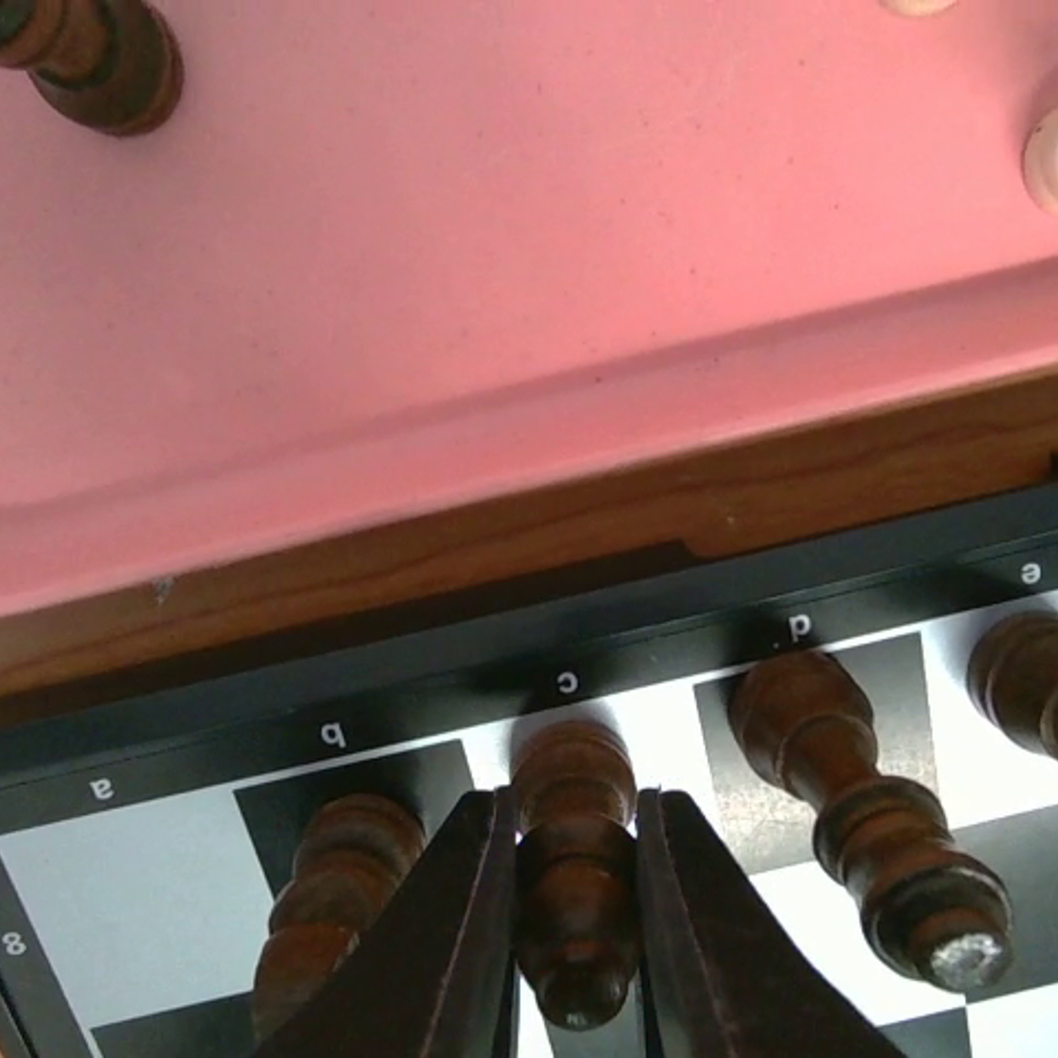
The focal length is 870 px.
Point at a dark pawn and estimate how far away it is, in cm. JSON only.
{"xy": [937, 913], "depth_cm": 7.2}
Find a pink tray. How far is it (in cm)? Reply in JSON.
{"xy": [437, 254], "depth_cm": 11.3}
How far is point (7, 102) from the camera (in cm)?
10.5
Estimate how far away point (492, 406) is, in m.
0.12
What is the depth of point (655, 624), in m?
0.11
